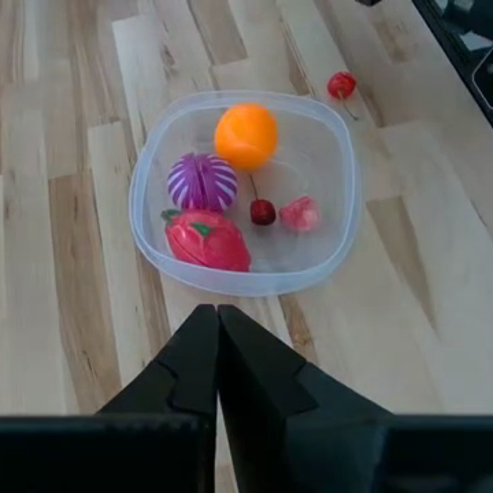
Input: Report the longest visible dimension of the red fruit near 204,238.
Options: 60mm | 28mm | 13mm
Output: 60mm
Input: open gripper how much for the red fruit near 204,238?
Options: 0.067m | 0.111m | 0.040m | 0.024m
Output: 0.040m
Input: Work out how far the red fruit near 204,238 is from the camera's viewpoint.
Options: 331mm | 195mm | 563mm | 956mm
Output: 331mm
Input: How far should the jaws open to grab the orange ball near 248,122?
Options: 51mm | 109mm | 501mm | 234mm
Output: 51mm
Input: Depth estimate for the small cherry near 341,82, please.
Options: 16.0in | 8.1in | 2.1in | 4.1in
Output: 16.0in
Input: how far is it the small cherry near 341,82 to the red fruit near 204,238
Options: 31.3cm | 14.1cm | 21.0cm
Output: 21.0cm
